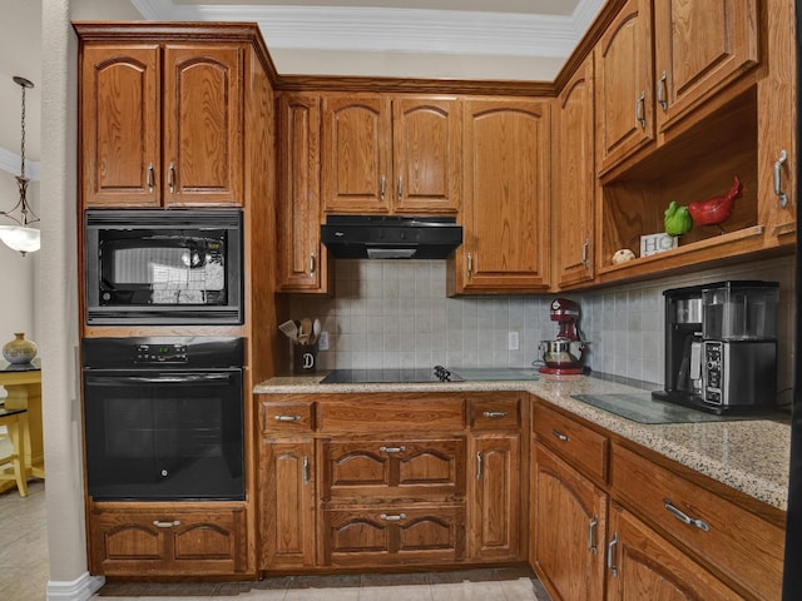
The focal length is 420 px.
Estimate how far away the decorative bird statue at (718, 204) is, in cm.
144.8
